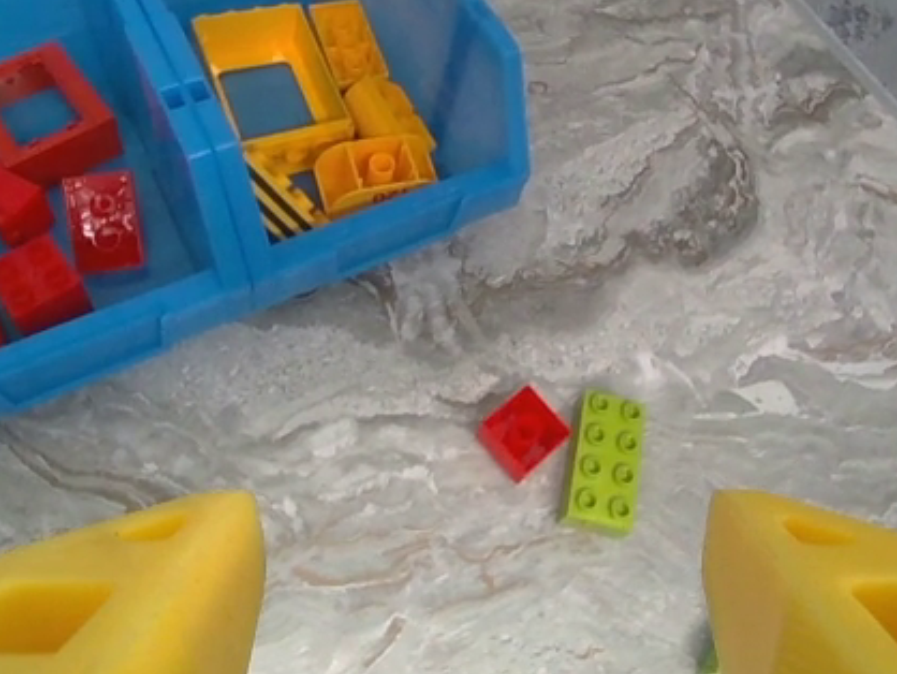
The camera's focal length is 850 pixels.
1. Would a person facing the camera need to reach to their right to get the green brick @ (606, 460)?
no
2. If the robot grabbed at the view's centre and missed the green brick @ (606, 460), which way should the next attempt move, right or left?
right
